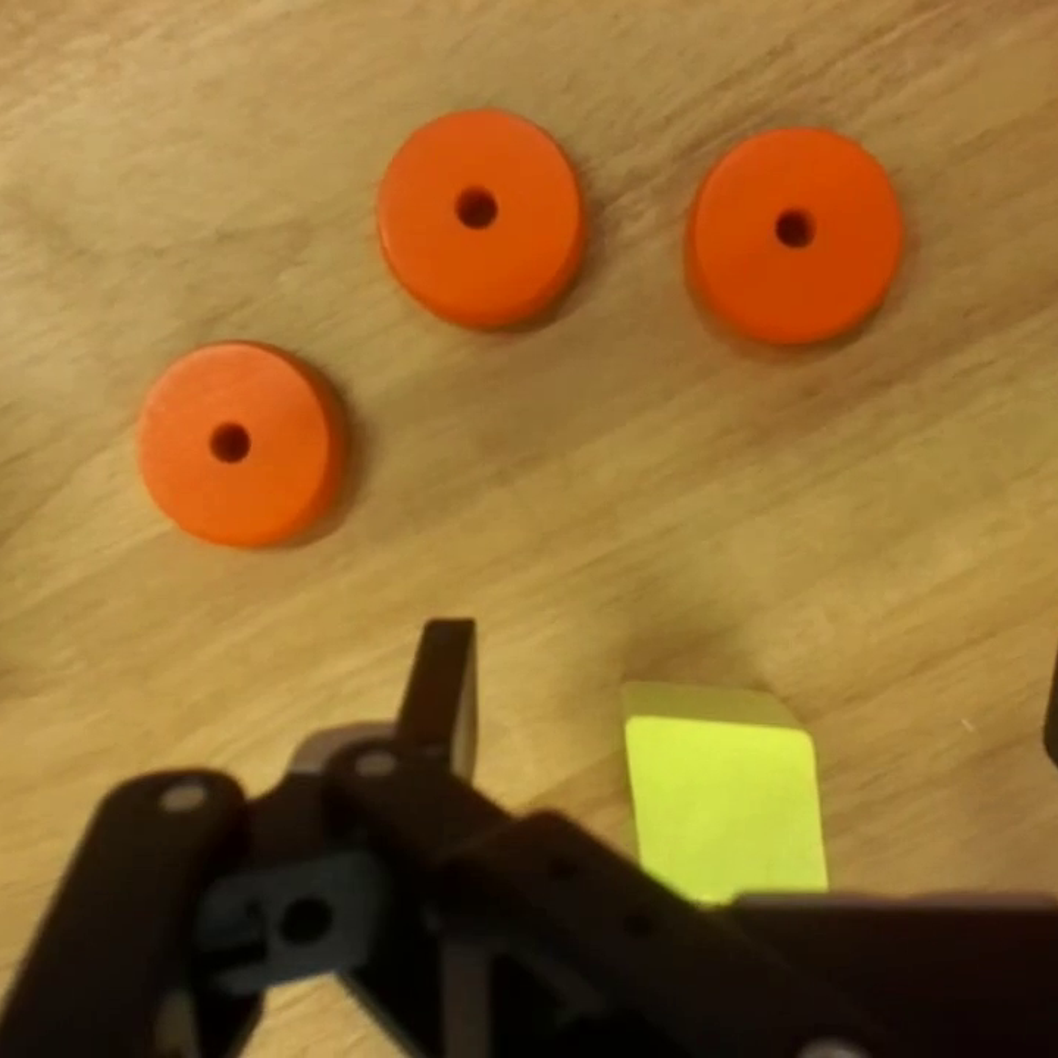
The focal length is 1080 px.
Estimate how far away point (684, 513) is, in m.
0.20
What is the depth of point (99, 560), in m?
0.20
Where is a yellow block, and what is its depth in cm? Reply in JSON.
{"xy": [722, 758], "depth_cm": 17.3}
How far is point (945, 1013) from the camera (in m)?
0.08
